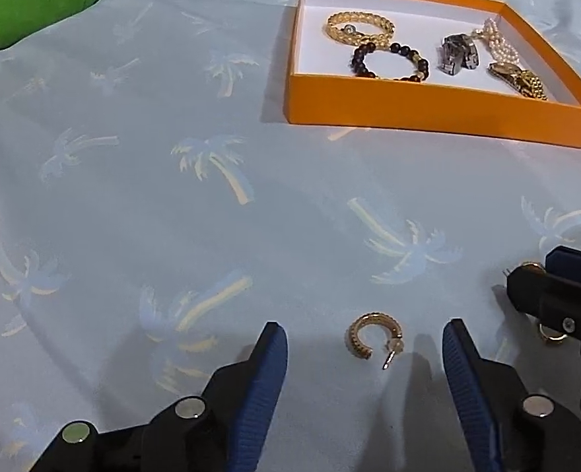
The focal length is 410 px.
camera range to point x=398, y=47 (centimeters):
28.1
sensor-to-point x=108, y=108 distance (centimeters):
23.2
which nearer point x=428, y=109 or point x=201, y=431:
point x=201, y=431
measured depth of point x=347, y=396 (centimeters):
12.4
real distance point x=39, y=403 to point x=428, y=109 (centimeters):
22.9
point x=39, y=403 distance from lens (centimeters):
11.8
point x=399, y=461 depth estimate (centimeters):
10.8
